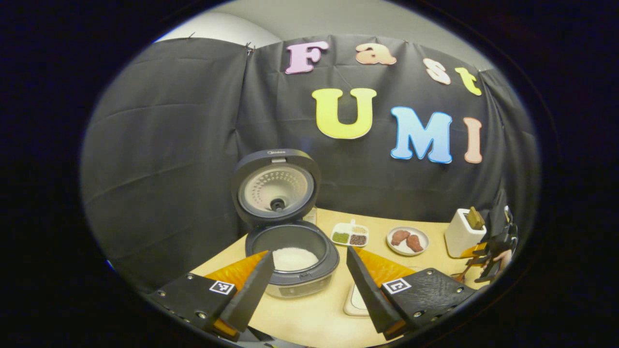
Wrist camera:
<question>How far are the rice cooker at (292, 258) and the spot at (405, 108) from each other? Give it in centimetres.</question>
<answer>My estimate is 96.2 centimetres.</answer>
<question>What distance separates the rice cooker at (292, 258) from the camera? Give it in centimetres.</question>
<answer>44.2 centimetres, roughly.</answer>
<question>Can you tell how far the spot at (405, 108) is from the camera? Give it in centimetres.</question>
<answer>That's 65.2 centimetres.</answer>
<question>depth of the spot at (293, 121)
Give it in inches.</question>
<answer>34.2 inches, roughly.</answer>
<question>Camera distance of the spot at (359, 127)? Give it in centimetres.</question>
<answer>I'd say 76.2 centimetres.</answer>
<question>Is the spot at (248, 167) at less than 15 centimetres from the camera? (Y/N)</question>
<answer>N</answer>
